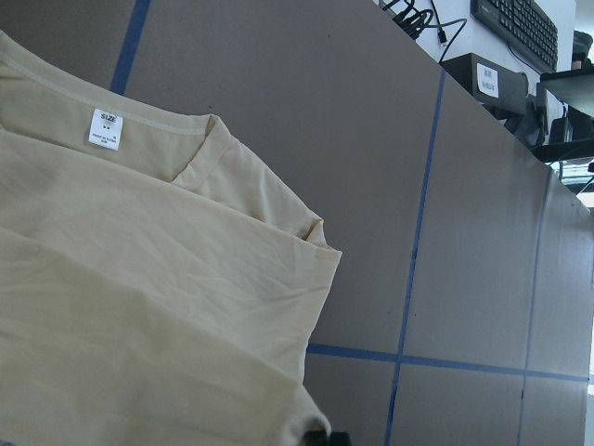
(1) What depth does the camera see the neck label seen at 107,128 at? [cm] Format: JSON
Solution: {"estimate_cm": 30.7}
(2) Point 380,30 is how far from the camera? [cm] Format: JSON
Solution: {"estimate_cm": 52.1}
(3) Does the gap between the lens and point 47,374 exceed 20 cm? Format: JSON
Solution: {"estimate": true}
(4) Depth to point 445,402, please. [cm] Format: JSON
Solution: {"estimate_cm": 60.8}
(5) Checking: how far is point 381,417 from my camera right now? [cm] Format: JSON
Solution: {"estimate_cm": 51.2}
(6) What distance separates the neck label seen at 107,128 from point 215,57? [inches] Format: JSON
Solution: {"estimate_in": 4.6}
